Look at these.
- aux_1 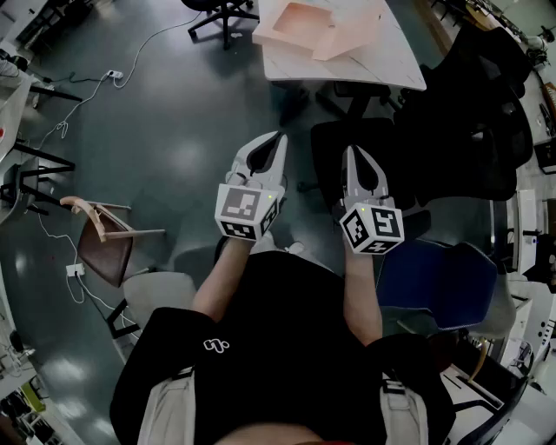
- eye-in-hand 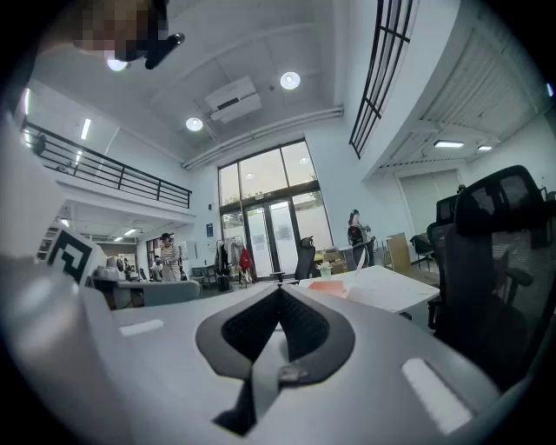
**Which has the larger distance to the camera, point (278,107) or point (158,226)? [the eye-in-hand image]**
point (158,226)

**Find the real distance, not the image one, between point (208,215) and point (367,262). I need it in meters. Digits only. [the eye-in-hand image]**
4.75

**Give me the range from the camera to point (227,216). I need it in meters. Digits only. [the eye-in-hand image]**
4.37

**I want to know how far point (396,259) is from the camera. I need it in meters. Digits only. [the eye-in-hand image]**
2.57

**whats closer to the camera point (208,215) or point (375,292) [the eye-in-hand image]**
point (375,292)

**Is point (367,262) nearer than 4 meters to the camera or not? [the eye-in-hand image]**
Yep

